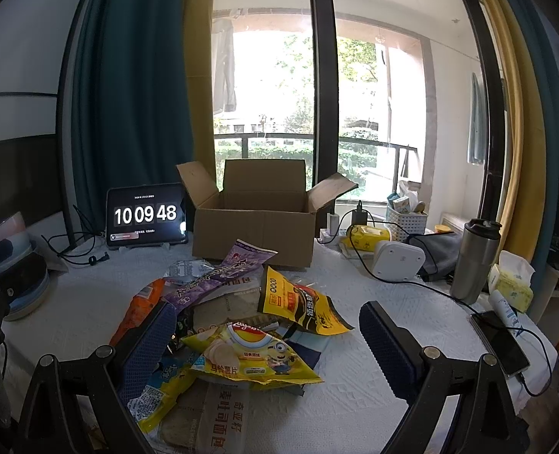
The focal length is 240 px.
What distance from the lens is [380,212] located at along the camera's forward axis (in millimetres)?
2231

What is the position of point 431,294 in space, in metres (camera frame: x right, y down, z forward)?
(0.322, 0.138, 0.406)

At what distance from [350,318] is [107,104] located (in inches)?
33.49

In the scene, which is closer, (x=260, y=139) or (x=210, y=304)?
(x=210, y=304)

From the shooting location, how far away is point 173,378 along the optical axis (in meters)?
0.20

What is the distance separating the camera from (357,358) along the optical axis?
0.925 feet

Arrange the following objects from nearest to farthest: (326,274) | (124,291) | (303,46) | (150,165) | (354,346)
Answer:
(354,346) → (124,291) → (326,274) → (150,165) → (303,46)

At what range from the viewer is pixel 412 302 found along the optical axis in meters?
0.39

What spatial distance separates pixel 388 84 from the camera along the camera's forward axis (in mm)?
1961

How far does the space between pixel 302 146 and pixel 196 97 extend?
1636 mm

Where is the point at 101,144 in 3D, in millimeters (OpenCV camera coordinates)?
(-560, -273, 560)

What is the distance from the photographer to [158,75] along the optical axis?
50.6 cm

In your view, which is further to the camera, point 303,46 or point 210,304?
point 303,46

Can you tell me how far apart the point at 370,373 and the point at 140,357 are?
0.29 m

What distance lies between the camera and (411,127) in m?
2.00

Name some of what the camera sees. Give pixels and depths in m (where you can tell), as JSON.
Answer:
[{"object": "purple packet", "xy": [225, 276], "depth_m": 0.346}, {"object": "basket", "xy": [406, 218], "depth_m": 0.565}, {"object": "yellow-and-black packet", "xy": [301, 303], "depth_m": 0.326}, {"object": "tissue pack", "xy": [510, 285]}, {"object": "phone", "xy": [500, 343]}, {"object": "bread pack", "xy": [209, 417], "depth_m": 0.168}]

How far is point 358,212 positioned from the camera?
0.66 meters

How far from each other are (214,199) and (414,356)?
0.66 metres
